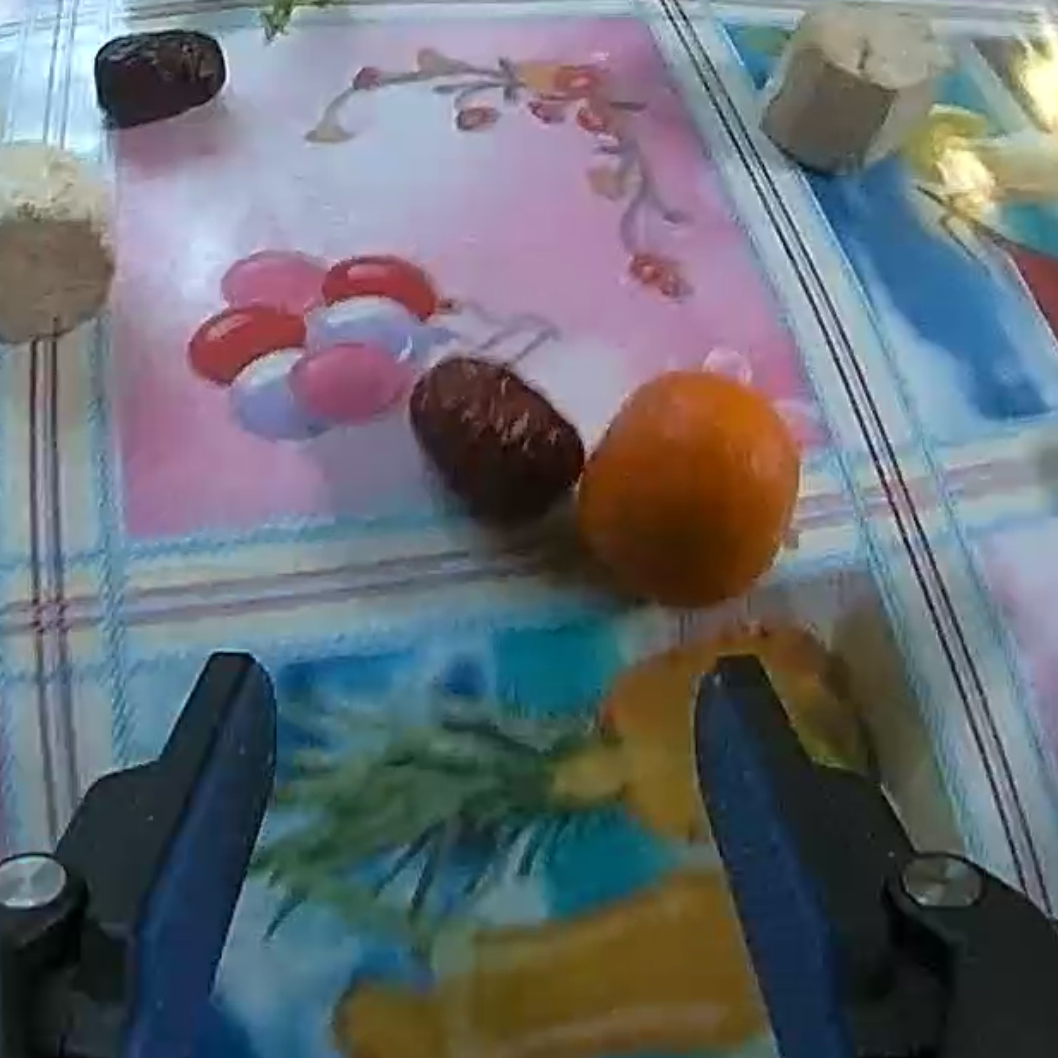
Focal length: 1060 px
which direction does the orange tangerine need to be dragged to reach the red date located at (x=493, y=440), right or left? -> left
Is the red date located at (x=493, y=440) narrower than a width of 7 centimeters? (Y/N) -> Y.
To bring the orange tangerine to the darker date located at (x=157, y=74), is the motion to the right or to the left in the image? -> left
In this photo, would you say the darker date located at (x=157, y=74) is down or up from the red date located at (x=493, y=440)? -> up
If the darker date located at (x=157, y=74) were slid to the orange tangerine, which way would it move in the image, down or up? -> down
